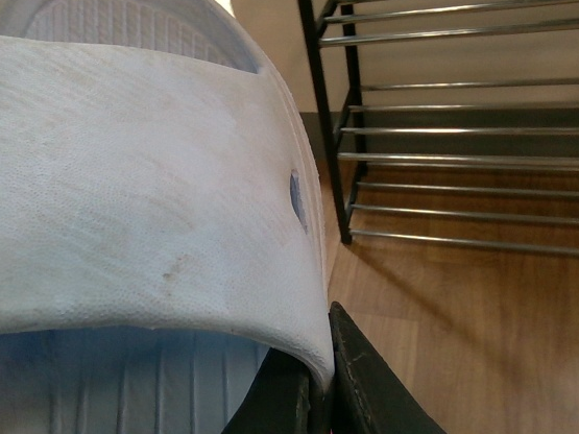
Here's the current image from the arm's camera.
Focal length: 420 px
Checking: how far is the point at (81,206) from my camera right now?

That's 63 mm.

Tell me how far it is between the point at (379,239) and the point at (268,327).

Looks like 674 mm.

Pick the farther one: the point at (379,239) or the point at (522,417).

The point at (379,239), I'd say.

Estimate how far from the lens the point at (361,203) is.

Looks like 774 mm.

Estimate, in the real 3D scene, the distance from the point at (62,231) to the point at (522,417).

About 594 mm.

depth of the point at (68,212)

Around 62 mm.

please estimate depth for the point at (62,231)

61 mm from the camera.

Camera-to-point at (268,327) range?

It's about 67 mm away.

